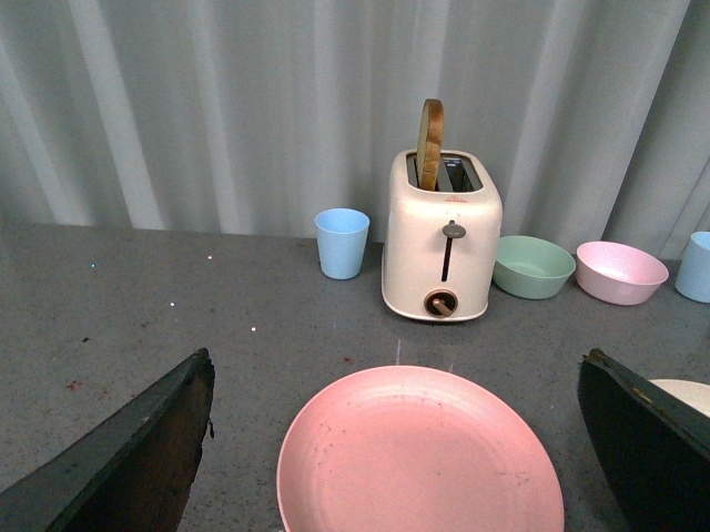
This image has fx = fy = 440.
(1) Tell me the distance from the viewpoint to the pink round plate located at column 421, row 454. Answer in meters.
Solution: ~0.397 meters
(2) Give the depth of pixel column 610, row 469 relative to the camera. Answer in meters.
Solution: ~0.087 meters
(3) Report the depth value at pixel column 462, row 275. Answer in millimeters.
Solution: ~508 millimeters
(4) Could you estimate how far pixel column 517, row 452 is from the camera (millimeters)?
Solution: ~389 millimeters
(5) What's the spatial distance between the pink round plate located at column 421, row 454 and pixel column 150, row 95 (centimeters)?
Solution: ~61.6 centimeters
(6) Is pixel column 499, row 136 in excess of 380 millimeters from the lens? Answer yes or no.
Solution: yes
